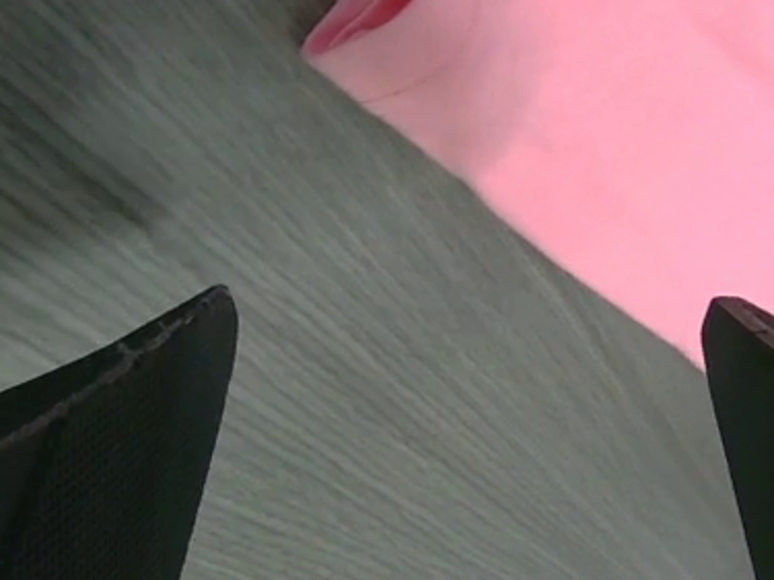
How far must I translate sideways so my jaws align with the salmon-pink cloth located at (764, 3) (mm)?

92mm to the right

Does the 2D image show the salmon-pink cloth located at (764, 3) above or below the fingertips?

above

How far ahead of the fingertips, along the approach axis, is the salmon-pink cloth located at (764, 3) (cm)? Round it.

13cm

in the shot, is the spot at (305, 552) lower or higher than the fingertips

lower

